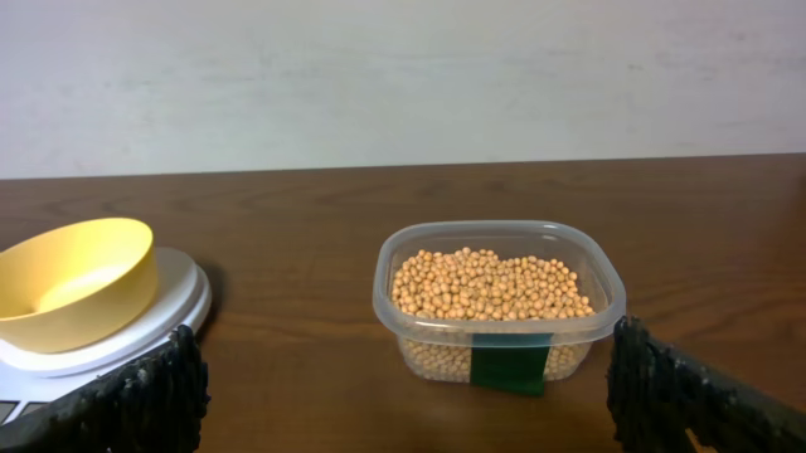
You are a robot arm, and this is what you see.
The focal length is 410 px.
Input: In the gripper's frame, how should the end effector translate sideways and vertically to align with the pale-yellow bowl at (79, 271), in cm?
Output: Left by 27 cm / down by 10 cm.
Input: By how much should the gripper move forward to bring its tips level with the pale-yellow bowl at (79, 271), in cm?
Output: Approximately 21 cm.
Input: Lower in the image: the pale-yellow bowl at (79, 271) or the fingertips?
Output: The fingertips.
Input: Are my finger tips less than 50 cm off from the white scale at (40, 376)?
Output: Yep.
